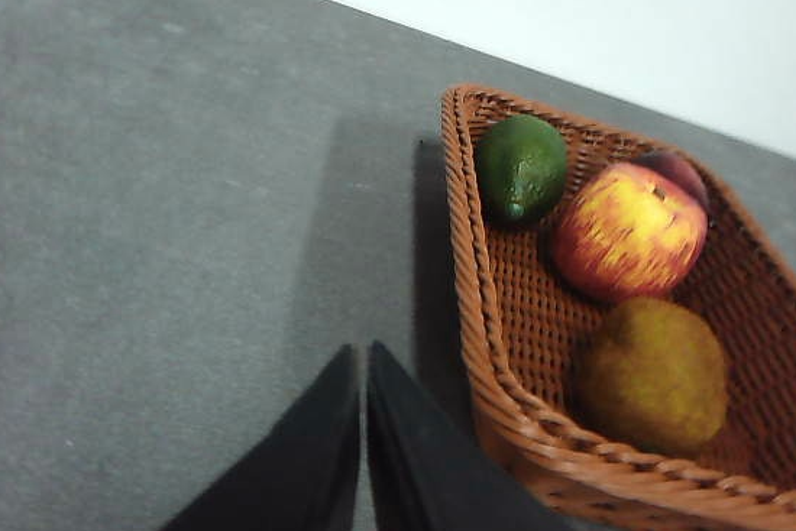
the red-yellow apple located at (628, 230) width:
6.6 centimetres
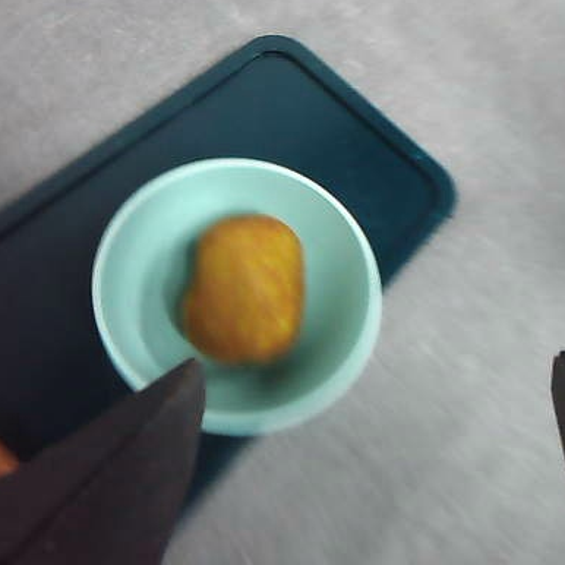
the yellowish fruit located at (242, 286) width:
5.5 centimetres
